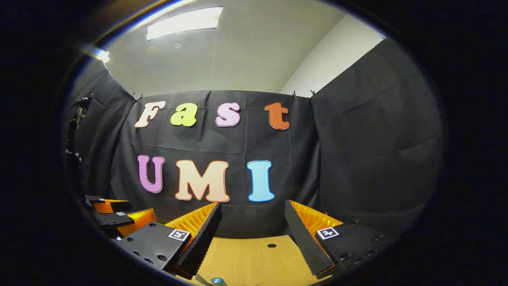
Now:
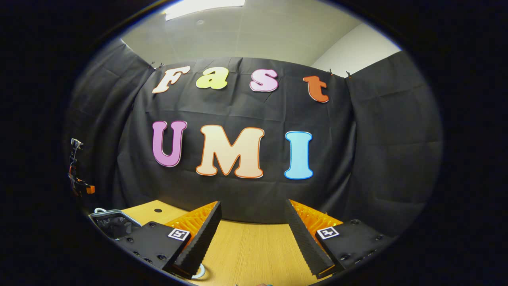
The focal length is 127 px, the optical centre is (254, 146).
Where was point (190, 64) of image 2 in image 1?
[165, 99]
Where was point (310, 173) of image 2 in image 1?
[272, 196]
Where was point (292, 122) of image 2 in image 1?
[253, 152]
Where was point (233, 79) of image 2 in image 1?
[202, 115]
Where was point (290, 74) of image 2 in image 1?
[252, 104]
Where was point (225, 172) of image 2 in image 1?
[198, 198]
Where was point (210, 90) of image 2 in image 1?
[182, 127]
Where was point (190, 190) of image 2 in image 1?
[173, 213]
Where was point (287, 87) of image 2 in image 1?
[248, 119]
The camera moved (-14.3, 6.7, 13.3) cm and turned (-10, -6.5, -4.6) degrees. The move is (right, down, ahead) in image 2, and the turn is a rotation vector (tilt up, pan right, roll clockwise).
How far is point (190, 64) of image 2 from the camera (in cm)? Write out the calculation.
Same point in image 1: (165, 99)
Lens distortion: too large to triangulate
Estimated depth ≈ 80.0 cm
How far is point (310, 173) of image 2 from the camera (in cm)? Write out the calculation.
Same point in image 1: (272, 196)
Lens distortion: too large to triangulate
Estimated depth ≈ 68.6 cm
